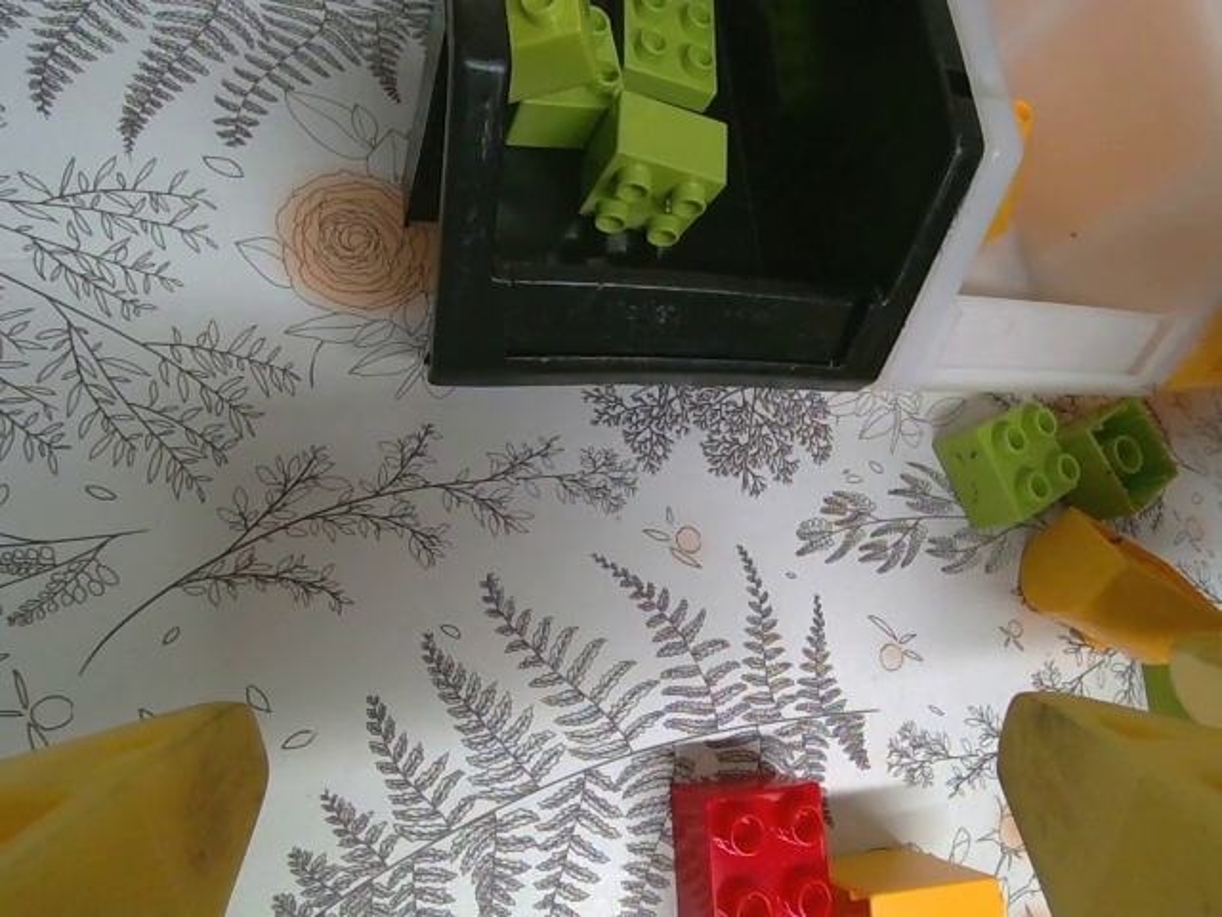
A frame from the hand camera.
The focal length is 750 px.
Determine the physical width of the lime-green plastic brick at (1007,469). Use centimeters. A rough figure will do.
I'd estimate 4 cm.
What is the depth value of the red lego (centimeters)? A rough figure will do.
I'd estimate 17 cm.
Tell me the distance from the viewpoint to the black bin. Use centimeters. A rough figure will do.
18 cm from the camera.
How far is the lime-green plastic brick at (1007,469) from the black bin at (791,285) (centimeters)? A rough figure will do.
Approximately 10 cm.
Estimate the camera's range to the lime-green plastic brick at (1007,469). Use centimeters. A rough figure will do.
Close to 23 cm.
